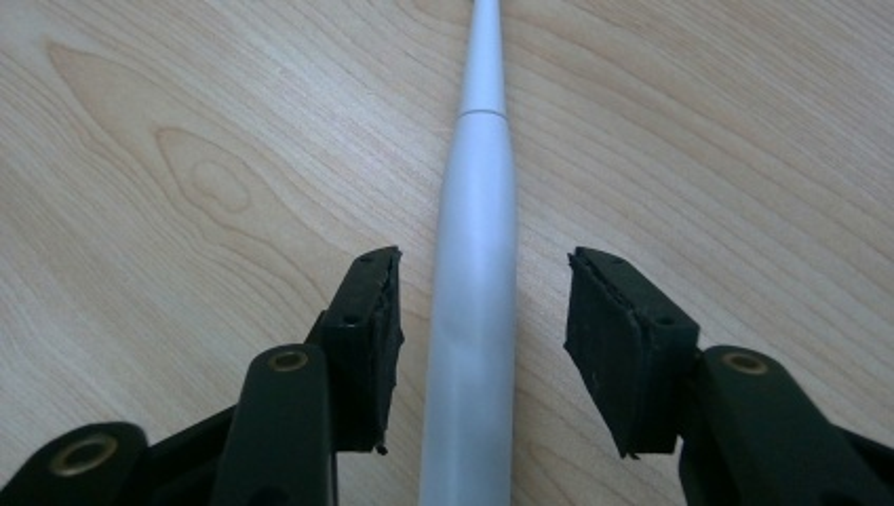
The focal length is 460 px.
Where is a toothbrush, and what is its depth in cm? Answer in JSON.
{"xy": [467, 439], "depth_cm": 12.0}
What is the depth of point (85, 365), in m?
0.149
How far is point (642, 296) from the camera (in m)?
0.077
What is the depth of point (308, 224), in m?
0.155
